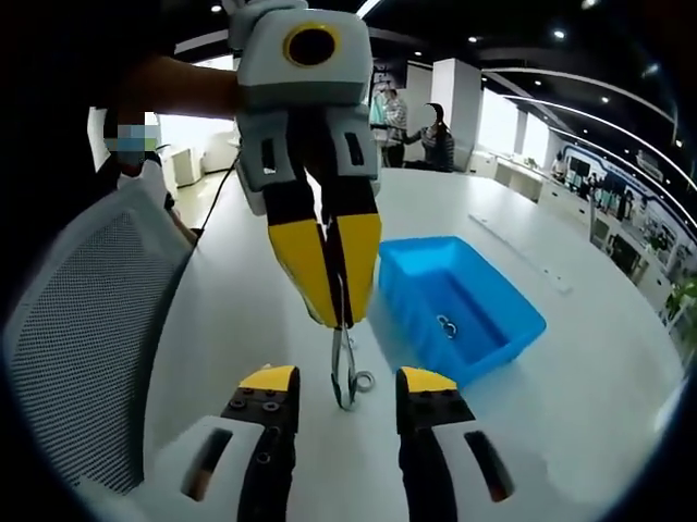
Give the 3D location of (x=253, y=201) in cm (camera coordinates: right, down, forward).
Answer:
(-4.6, -3.0, 9.9)

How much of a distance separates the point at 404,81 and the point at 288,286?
191.4 cm

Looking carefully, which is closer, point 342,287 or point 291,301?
point 342,287

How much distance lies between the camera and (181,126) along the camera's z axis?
284.3cm

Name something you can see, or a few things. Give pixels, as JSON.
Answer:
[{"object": "tweezers", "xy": [343, 360]}]

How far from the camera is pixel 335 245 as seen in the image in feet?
0.327

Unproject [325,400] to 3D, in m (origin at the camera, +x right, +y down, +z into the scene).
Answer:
(-0.019, 0.104, 0.155)

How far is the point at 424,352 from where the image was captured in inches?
7.01

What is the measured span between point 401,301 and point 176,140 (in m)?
4.929

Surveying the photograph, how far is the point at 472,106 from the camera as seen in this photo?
10.407 feet

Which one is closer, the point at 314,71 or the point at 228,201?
the point at 314,71

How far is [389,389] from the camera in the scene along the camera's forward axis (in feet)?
0.541

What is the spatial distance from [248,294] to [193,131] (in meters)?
4.739

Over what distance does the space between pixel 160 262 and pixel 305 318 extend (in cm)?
22.9

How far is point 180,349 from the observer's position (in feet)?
0.558

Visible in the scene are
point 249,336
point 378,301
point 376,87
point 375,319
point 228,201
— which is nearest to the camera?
point 249,336

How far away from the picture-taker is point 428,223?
16.80 inches

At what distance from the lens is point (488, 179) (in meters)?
0.949
